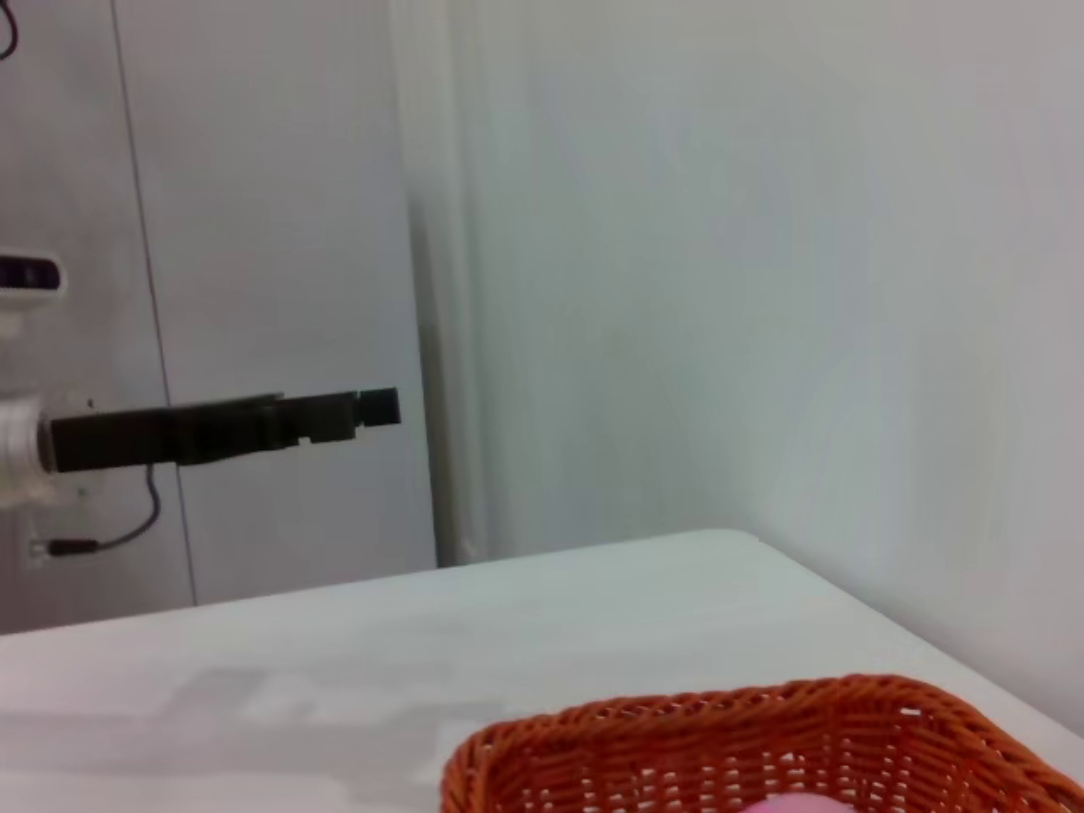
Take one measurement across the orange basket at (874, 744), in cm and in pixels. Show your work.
True size ≈ 19.4 cm
Edges: (463, 744), (1018, 744)
Apparent size = 1018 − 463 = 555 px
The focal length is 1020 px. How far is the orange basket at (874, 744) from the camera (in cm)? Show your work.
Distance from the camera = focal length × true size / apparent size = 1020 × 19.4 / 555 = 35.7 cm
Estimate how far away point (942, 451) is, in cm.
61.4
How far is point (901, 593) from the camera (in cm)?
66.6
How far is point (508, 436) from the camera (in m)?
1.532
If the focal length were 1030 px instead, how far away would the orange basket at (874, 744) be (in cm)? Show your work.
Distance from the camera = focal length × true size / apparent size = 1030 × 19.4 / 555 = 36.0 cm
